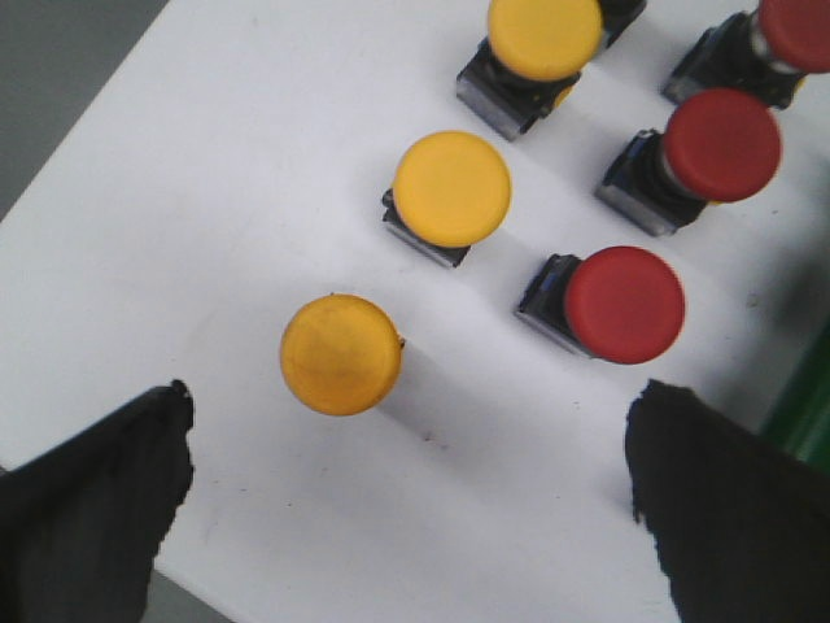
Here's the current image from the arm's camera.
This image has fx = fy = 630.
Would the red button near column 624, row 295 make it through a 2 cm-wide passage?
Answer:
no
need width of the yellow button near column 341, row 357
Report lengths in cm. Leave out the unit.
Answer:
3.8
